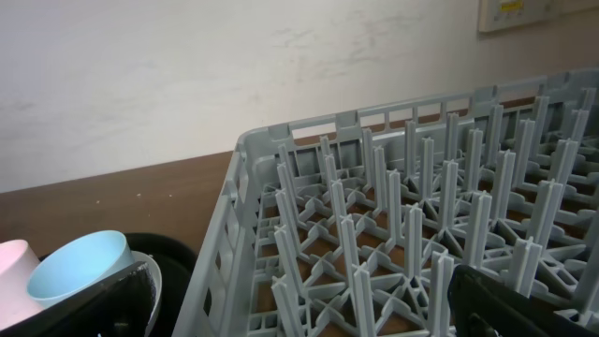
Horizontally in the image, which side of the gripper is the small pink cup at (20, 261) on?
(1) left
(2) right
1
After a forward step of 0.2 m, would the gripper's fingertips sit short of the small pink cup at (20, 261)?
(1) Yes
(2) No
2
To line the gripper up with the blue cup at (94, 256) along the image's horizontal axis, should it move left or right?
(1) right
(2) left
2
